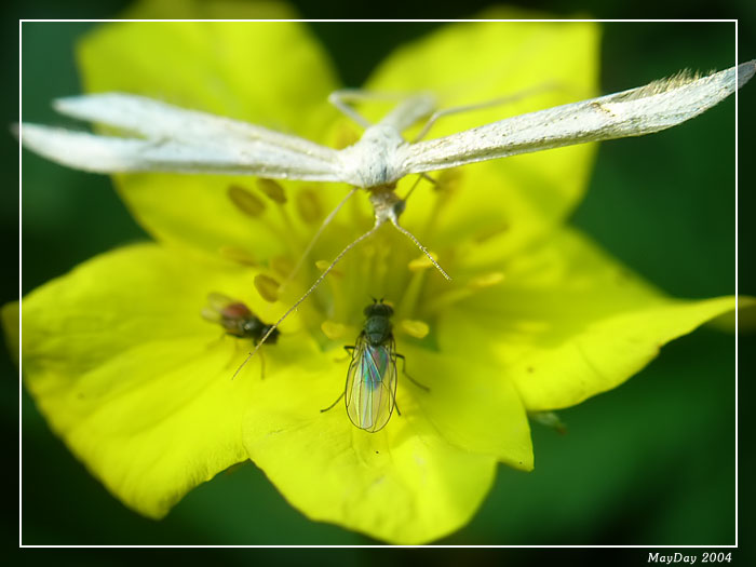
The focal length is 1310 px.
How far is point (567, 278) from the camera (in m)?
0.04
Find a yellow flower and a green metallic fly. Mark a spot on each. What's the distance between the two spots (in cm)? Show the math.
Yellow flower: pixel (214, 244), depth ~ 4.1 cm
Green metallic fly: pixel (373, 372), depth ~ 3.6 cm
Gap in the image plane ~ 0.6 cm
Depth gap = 4.1 - 3.6 = 0.5 cm
Total distance = sqrt(gap in the image plane**2 + depth gap**2) = sqrt(0.6**2 + 0.5**2) = 0.8 cm
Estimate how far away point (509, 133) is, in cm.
3.4
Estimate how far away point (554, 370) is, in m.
0.04
